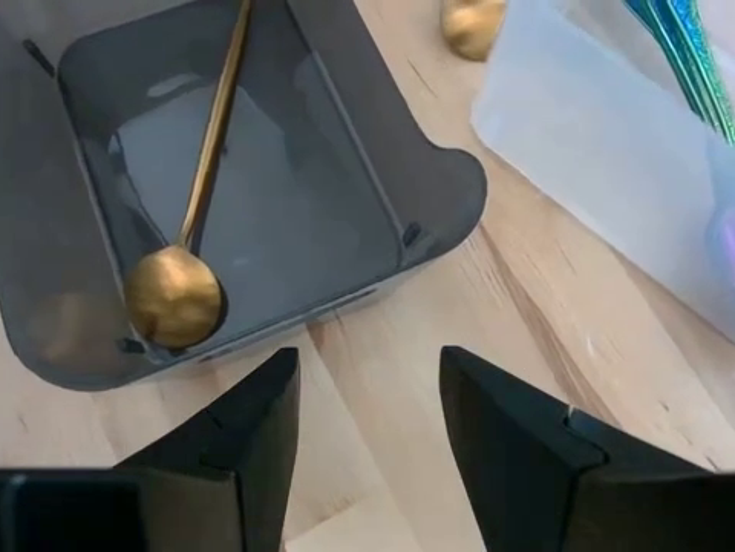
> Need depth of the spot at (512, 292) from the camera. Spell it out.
Twenty-two centimetres.
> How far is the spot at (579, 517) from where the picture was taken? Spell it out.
Six centimetres.
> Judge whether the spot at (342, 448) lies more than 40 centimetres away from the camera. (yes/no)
No.
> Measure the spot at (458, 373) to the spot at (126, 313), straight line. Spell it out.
Fifteen centimetres.
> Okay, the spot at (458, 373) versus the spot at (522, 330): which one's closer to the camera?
The spot at (458, 373).
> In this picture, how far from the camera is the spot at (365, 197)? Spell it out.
Twenty-two centimetres.
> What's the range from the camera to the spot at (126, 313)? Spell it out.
Nineteen centimetres.
